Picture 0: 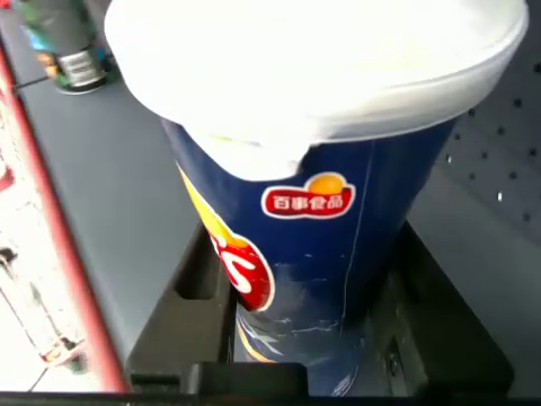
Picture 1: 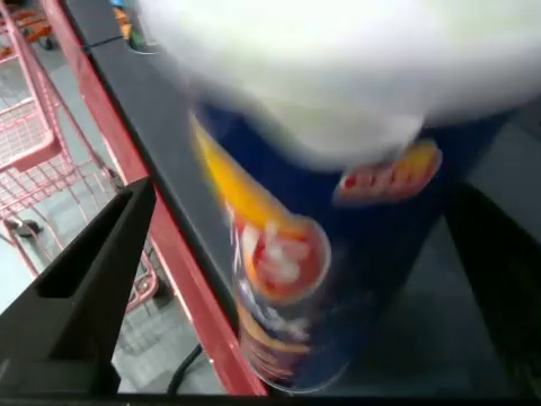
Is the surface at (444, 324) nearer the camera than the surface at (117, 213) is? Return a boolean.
False
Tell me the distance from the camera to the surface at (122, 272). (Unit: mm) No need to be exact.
Approximately 99 millimetres.
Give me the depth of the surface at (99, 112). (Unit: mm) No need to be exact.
Approximately 375 millimetres.
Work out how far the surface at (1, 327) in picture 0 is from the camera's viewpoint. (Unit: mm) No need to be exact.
Approximately 1187 millimetres.
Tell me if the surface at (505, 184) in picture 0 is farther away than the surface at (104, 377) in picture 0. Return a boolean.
True
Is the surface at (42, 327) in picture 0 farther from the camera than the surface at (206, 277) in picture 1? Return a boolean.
True
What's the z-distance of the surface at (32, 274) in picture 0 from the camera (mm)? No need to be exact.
Approximately 1282 millimetres.
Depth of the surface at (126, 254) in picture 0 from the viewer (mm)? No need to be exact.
Approximately 276 millimetres.
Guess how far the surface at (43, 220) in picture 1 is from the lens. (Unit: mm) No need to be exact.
Approximately 1366 millimetres.
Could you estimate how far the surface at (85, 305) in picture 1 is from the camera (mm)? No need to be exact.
Approximately 78 millimetres.
